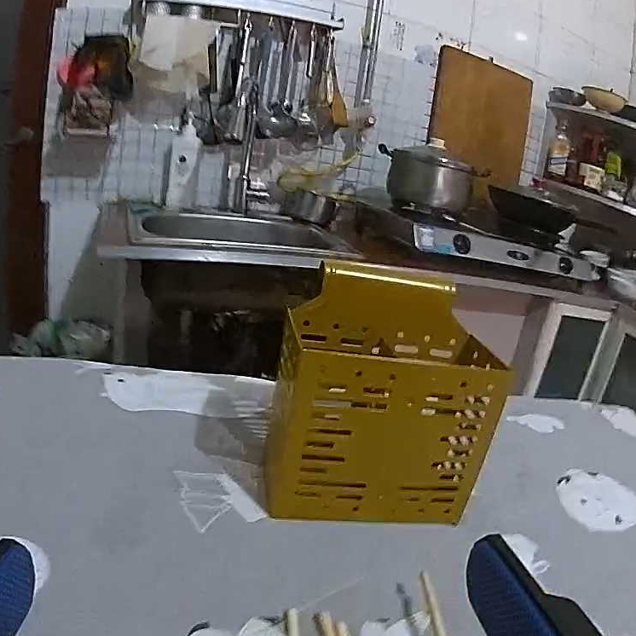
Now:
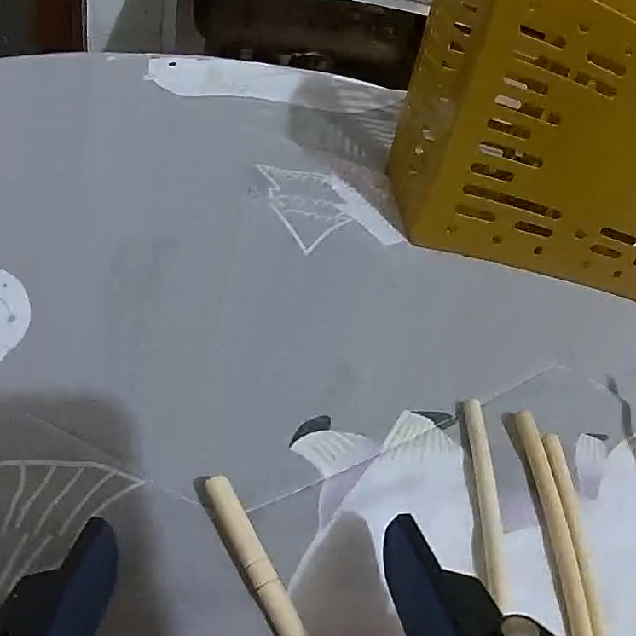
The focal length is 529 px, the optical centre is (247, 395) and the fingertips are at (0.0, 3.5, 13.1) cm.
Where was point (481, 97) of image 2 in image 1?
[298, 428]
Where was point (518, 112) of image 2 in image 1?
[323, 434]
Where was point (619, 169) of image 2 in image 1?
[400, 450]
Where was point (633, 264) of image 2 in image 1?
[432, 502]
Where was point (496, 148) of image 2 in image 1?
[311, 458]
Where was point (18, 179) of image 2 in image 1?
[27, 476]
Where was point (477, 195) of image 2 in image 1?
[306, 484]
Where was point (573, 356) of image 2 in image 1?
[375, 571]
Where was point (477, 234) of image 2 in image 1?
[312, 505]
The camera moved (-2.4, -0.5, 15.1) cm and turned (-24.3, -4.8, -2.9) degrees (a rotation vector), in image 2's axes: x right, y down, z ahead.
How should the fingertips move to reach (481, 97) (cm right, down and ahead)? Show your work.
In image 1: (298, 428)
Lens distortion: too large to triangulate
Estimated depth ≈ 15.7 cm
Right of the camera ≈ 8.6 cm
Down from the camera ≈ -10.9 cm
From the fingertips = (right, down, depth) − fingertips = (8.6, -10.9, 15.7) − (0.0, 3.5, 13.1) = (8.6, -14.4, 2.6) cm
Between the fingers? no
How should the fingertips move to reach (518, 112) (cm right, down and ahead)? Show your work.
In image 1: (323, 434)
Lens distortion: too large to triangulate
Estimated depth ≈ 15.8 cm
Right of the camera ≈ 10.2 cm
Down from the camera ≈ -10.6 cm
From the fingertips = (right, down, depth) − fingertips = (10.2, -10.6, 15.8) − (0.0, 3.5, 13.1) = (10.2, -14.1, 2.7) cm
Between the fingers? no
